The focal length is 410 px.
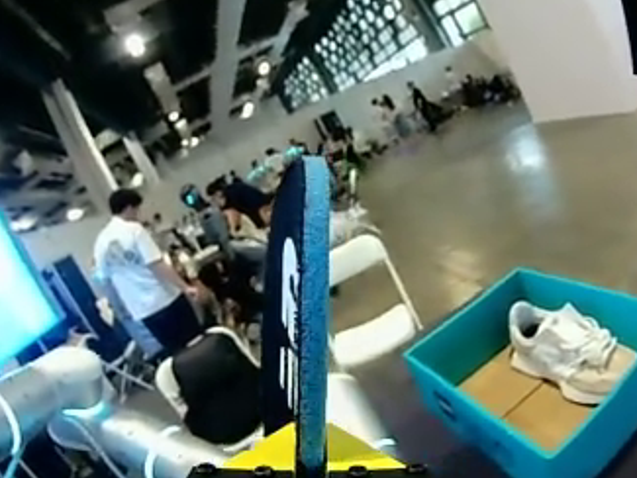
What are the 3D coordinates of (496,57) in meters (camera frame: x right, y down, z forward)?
(3.105, -3.236, 6.278)

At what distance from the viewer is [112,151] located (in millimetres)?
7161

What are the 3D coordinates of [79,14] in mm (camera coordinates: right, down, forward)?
(-3431, -3362, 4631)

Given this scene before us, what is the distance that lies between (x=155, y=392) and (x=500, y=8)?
662.7 centimetres

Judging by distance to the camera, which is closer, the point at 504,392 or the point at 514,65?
the point at 504,392

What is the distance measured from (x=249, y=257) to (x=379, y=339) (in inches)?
81.32

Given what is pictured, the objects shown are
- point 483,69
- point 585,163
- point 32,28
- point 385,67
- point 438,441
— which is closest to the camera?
point 438,441

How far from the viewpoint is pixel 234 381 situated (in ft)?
5.13

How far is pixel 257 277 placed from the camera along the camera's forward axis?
144.39 inches

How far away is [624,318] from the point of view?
1.661ft

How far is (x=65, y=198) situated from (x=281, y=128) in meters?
4.20

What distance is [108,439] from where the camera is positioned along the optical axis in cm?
52.1

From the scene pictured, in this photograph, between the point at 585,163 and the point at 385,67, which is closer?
the point at 585,163

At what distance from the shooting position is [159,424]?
1.799ft

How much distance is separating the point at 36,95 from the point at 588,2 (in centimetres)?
802.5

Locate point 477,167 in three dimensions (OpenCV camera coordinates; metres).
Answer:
(2.003, -0.931, 4.913)

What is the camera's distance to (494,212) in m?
3.48

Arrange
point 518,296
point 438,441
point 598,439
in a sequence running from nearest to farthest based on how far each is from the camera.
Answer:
point 598,439 < point 438,441 < point 518,296

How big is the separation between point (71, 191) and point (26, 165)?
39.05 inches

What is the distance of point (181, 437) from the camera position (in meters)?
0.53

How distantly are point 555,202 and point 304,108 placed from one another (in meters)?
5.55

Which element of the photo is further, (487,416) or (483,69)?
(483,69)

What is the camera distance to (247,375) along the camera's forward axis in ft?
5.20
